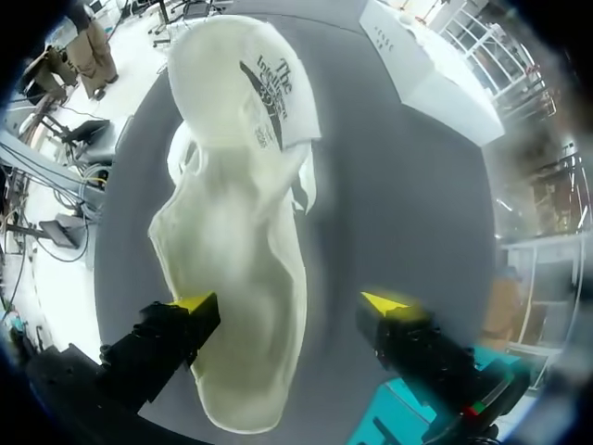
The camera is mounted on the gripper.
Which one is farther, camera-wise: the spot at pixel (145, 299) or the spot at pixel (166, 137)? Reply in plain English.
The spot at pixel (166, 137) is farther.
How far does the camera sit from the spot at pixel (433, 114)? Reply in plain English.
9.7 inches, roughly.
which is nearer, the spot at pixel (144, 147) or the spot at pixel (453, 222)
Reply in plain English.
The spot at pixel (144, 147) sits closer.
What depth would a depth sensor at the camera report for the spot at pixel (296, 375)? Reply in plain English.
Estimated at 6.7 inches.
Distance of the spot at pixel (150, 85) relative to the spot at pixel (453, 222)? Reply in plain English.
~20.7 inches
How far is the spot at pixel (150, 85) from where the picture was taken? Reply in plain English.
It's 7.6 inches away.
